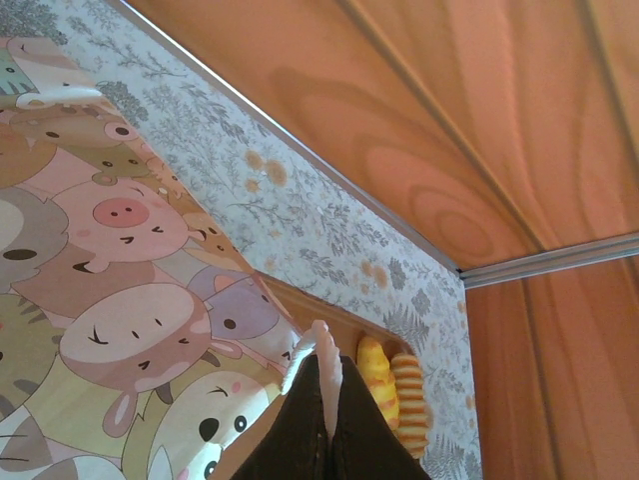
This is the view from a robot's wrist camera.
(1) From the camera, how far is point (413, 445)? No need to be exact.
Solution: 543 millimeters
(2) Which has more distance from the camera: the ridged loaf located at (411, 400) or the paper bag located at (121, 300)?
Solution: the ridged loaf
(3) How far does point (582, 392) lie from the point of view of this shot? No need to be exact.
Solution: 739 millimeters
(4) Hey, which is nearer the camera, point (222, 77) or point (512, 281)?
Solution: point (222, 77)
